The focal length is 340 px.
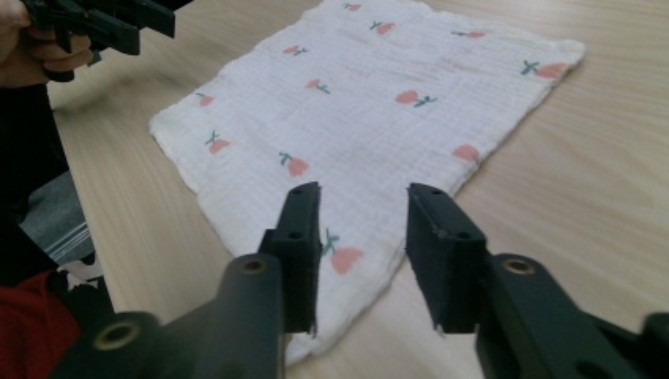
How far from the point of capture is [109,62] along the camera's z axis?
1.531 ft

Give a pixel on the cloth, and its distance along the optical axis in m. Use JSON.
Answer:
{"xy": [371, 101], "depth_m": 0.263}

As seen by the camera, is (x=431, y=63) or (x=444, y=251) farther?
(x=431, y=63)

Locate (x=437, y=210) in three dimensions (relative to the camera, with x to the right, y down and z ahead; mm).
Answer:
(25, 5, 83)

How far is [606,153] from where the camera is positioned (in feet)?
0.606

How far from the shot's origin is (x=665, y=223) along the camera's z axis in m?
0.155

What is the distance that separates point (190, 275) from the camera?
0.201 meters

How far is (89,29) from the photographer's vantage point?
29.6 cm

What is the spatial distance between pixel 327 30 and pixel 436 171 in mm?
229

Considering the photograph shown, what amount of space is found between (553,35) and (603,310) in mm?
215

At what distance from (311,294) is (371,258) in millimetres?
107

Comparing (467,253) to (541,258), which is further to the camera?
(541,258)

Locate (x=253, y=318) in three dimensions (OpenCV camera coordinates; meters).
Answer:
(-0.013, 0.021, 0.056)

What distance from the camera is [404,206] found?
0.640ft

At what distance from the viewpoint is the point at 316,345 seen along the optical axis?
15.8 cm

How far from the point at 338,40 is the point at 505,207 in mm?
241

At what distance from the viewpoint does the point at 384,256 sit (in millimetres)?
178

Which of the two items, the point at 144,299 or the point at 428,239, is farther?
the point at 144,299
